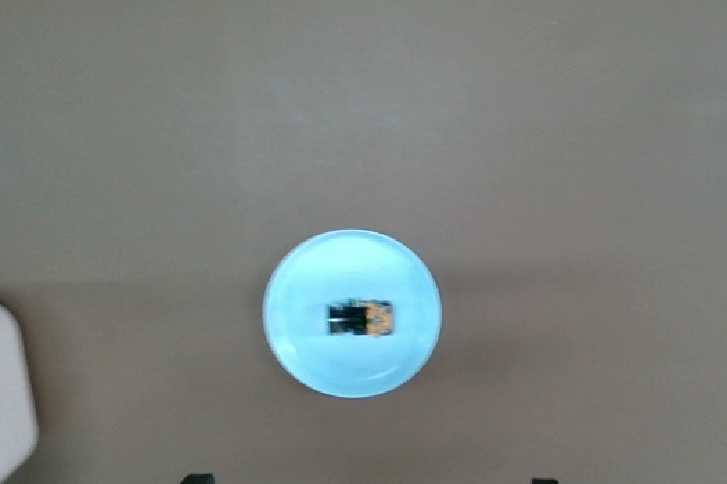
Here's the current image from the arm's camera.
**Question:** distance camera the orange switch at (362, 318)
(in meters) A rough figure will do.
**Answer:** 0.57

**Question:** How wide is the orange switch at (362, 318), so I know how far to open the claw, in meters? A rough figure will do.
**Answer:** 0.04

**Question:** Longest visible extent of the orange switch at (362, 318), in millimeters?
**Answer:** 71

